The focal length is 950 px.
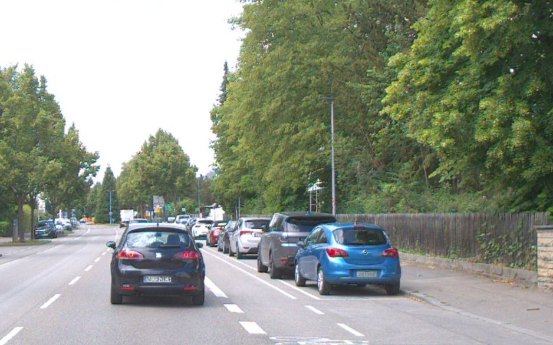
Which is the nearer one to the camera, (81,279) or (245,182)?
(81,279)

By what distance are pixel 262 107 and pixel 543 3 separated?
23.7 metres

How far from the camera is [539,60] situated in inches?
785

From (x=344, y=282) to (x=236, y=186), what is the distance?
2192 inches

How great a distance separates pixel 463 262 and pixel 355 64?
654 inches

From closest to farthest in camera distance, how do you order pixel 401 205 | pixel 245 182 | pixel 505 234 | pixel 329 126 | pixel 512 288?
pixel 512 288, pixel 505 234, pixel 401 205, pixel 329 126, pixel 245 182

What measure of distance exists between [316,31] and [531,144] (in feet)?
86.9

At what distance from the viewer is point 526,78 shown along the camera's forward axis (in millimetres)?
19897

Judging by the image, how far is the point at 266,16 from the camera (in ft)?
150

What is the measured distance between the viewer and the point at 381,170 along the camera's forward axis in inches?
1542

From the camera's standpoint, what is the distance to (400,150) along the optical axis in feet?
128

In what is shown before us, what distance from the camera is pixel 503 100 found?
20488 mm

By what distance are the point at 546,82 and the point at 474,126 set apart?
1.77 m

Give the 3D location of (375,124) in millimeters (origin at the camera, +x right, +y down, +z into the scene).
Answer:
(3899, -1811, 38857)

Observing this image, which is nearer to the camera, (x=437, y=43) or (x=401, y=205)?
(x=437, y=43)

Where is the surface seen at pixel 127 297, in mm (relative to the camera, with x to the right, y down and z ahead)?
(-2606, 2085, 16515)

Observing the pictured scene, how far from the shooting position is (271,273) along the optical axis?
27.1 meters

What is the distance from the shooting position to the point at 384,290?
2140 centimetres

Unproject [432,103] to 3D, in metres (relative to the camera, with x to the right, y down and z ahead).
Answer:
(3.46, -1.46, 21.92)

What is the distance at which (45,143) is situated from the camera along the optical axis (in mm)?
59983

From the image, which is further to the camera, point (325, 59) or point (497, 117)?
point (325, 59)

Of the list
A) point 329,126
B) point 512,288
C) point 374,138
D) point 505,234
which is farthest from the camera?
point 329,126

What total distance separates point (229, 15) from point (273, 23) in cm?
331
